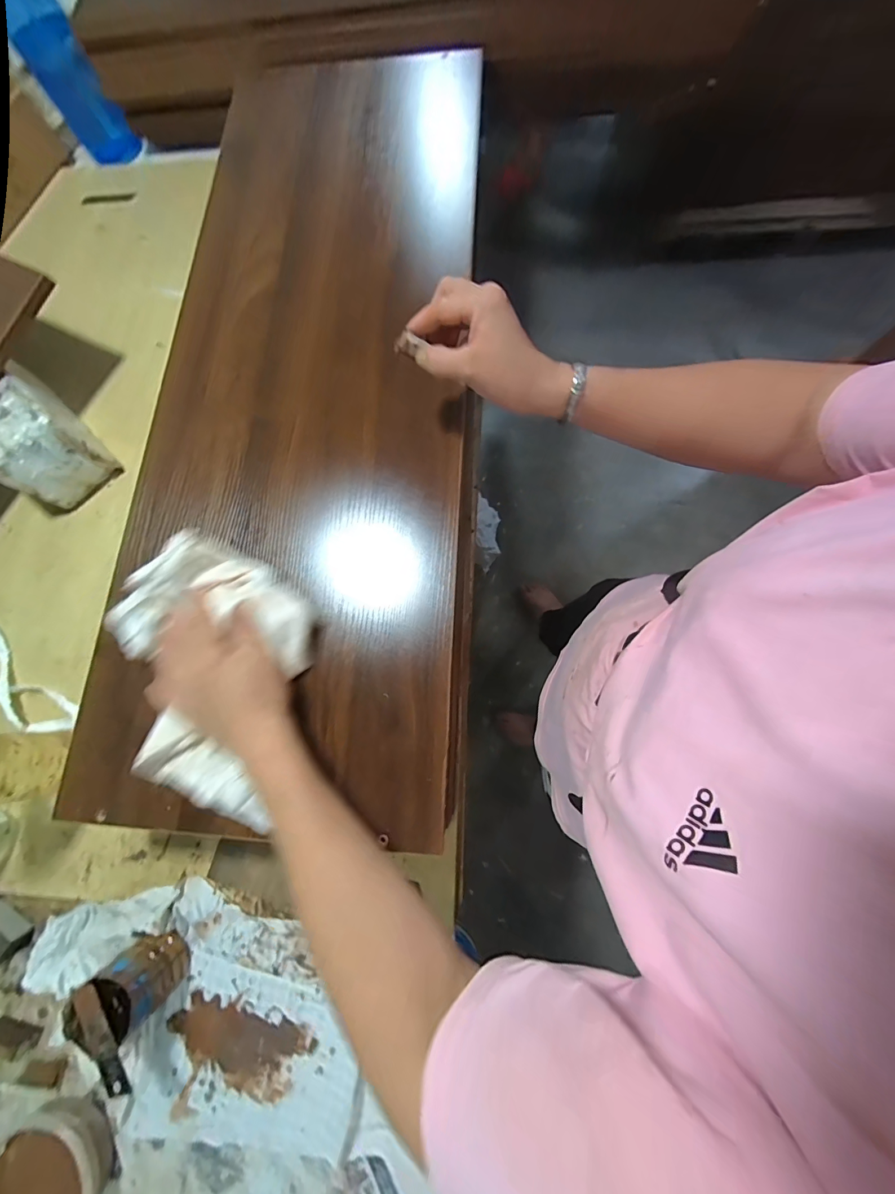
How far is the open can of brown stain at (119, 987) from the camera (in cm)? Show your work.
Endpoints: (72, 1042), (181, 936)
Physical size ≈ 15.3 cm
Size in pixels = √((181 - 72)² + (1042 - 936)²) = 152 px
Focal length ≈ 390 px
Distance = focal length · physical size / size in pixels = 390 · 15.3 / 152 = 39.3 cm
